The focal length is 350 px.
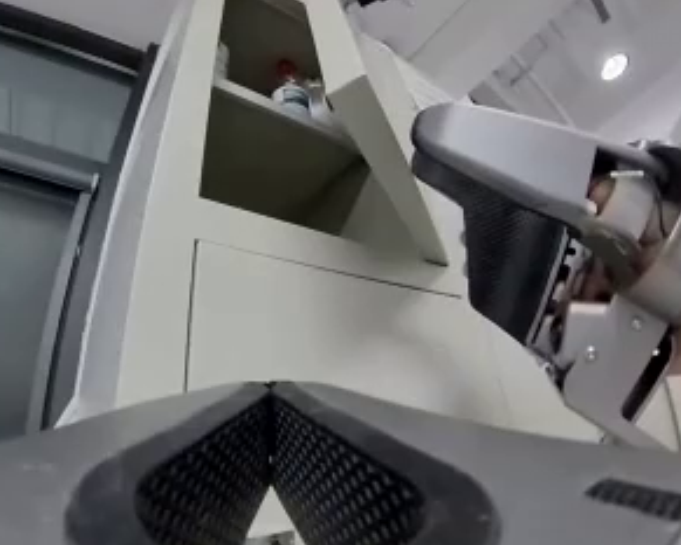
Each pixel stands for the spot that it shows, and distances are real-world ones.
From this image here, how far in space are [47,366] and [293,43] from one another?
818 mm

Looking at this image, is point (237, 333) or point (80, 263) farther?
point (80, 263)

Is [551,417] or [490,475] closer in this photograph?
[490,475]

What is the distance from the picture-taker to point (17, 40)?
81.7 cm

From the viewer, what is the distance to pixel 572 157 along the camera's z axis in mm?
127

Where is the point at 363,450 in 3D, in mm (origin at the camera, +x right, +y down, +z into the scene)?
(6, 39, 77)

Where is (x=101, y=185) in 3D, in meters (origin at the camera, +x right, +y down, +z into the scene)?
(-0.639, -0.218, 0.791)

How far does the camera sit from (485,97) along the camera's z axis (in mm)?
4243

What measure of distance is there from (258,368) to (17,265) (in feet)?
2.93

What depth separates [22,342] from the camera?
2.109 ft

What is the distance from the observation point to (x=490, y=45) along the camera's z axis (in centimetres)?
141.2

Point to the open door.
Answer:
(359,108)

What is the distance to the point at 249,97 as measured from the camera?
13.77 inches

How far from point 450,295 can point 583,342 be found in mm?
198

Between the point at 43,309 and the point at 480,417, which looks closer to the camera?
the point at 480,417

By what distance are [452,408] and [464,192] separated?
6.69 inches

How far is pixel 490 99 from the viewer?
4.28m

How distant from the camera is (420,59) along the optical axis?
5.359 ft
